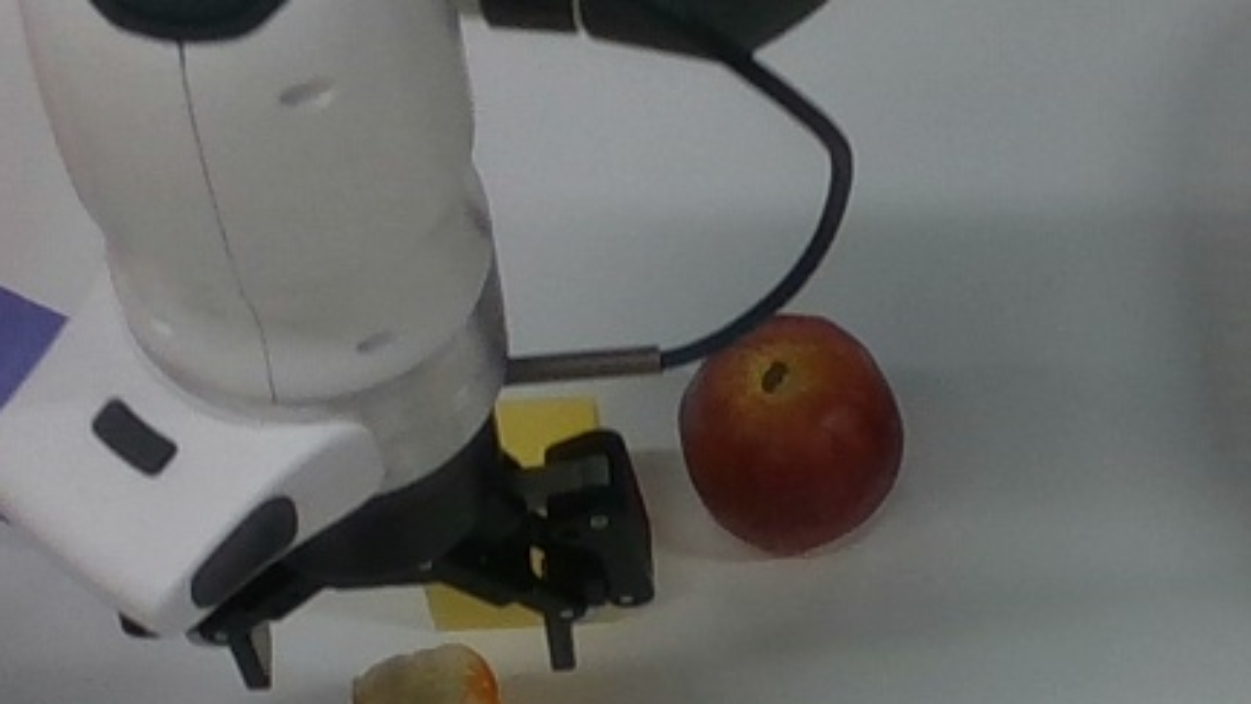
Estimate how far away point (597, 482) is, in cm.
71.3
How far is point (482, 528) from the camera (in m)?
0.71
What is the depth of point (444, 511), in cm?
66.8
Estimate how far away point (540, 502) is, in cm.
71.8
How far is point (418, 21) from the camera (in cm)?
51.1
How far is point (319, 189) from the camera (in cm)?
52.0
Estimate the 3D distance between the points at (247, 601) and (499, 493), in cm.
8.5
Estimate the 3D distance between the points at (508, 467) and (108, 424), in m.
0.14
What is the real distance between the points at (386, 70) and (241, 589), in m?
0.26
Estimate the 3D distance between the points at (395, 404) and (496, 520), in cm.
11.5
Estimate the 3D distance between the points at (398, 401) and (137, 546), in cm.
6.8
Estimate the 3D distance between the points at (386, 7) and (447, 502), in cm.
18.8
